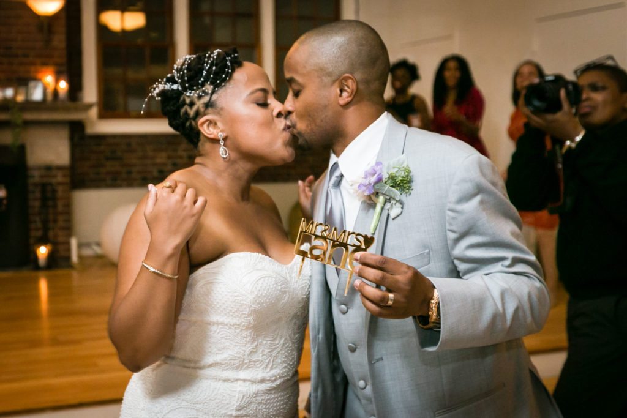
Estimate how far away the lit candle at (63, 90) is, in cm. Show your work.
Opposite edges: (61, 77), (63, 100)
Physical size: about 25.7 cm
Size in pixels = sqrt((63 - 61)^2 + (100 - 77)^2) = 23 px
Focal length: about 700 px
Distance = focal length * physical size / size in pixels = 700 * 25.7 / 23 = 782.2 cm
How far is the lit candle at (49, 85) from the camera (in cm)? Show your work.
Opposite edges: (47, 73), (51, 101)
Physical size: about 31.5 cm
Size in pixels = sqrt((51 - 47)^2 + (101 - 73)^2) = 28 px
Distance = focal length * physical size / size in pixels = 700 * 31.5 / 28 = 787.5 cm
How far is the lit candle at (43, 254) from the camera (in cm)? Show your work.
Opposite edges: (43, 243), (43, 269)
Physical size: about 27.7 cm
Size in pixels = 269 - 243 = 26 px
Distance = focal length * physical size / size in pixels = 700 * 27.7 / 26 = 745.8 cm
